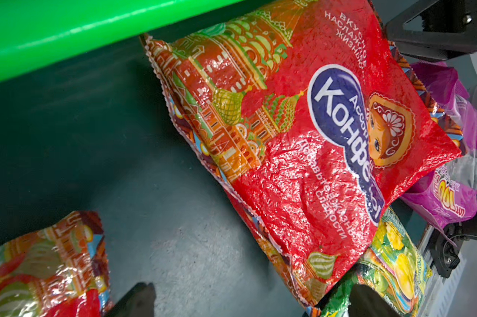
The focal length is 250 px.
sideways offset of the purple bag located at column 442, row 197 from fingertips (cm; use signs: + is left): -20.2
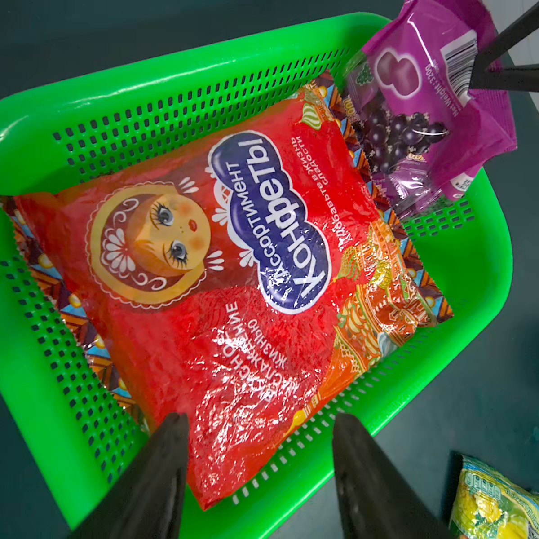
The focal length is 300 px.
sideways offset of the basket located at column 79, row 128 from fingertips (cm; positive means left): 11.4
